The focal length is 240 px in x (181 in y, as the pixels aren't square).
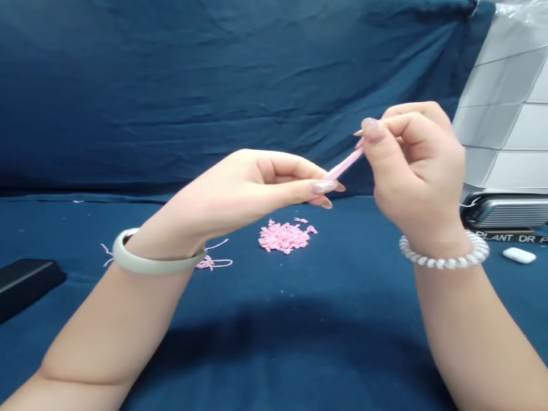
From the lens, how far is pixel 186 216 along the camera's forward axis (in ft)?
0.500

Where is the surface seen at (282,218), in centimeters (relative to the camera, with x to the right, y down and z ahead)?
(2.3, 4.4, 63.0)

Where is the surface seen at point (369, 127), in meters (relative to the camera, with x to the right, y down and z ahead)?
(0.059, -0.063, 0.139)

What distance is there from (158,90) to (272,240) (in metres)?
0.535

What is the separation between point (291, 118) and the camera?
0.632 meters

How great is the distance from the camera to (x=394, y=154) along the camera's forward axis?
5.45 inches

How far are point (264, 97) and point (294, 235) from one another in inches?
18.02

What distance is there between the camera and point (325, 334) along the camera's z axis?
29.0 cm

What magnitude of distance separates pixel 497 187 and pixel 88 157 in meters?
1.107

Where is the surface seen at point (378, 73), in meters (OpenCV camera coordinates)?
(0.263, -0.444, 0.567)

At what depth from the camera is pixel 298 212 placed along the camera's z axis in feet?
2.196

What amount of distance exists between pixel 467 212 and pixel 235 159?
24.59 inches

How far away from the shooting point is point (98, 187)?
802 millimetres

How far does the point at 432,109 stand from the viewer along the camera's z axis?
145mm

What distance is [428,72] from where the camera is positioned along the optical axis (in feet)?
1.847

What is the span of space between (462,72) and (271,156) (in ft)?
2.447

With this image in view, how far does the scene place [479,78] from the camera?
0.535 metres
